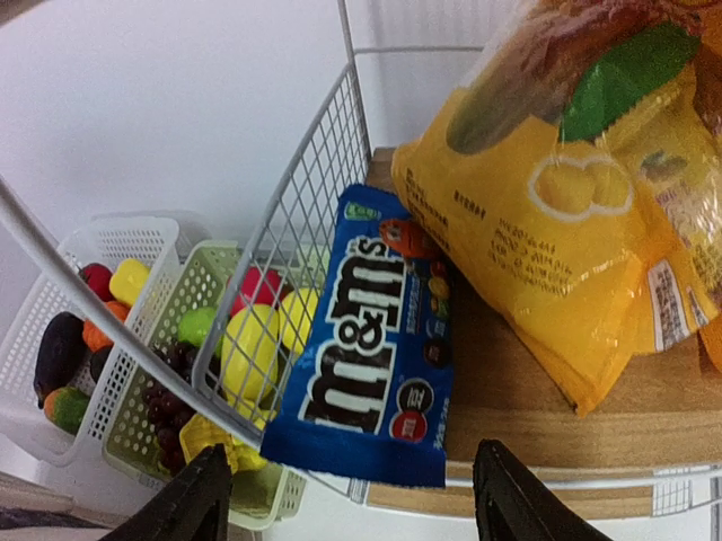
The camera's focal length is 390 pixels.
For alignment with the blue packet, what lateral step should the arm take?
Right by 0.5 centimeters.
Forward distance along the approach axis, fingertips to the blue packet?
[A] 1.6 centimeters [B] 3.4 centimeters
B
